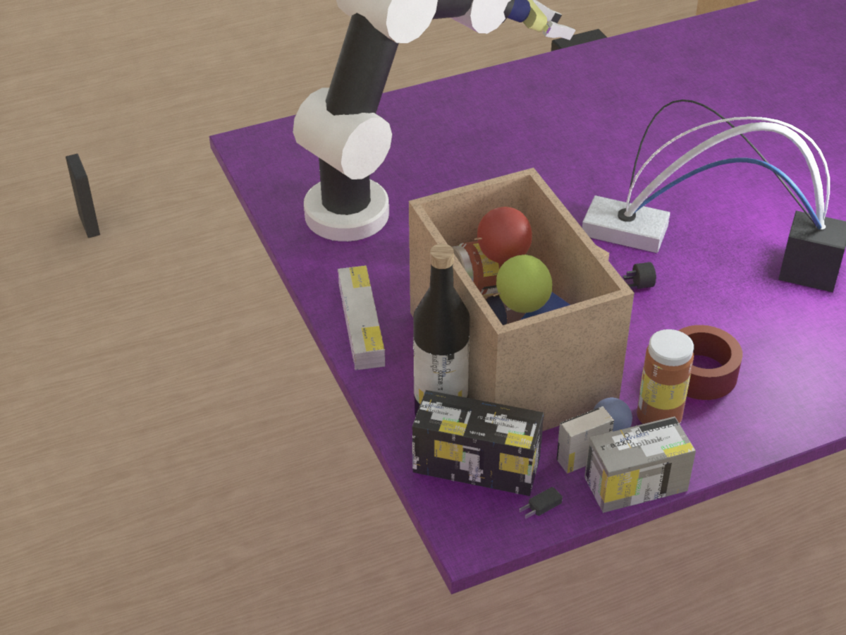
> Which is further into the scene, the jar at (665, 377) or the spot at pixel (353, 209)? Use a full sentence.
Seen from the camera, of the jar at (665, 377) and the spot at pixel (353, 209) the further one is the spot at pixel (353, 209).
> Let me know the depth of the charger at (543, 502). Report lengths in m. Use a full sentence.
Relative to the camera, the charger at (543, 502) sits at a depth of 1.79 m.
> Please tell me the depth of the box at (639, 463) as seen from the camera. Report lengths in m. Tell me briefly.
The box at (639, 463) is at a depth of 1.75 m.
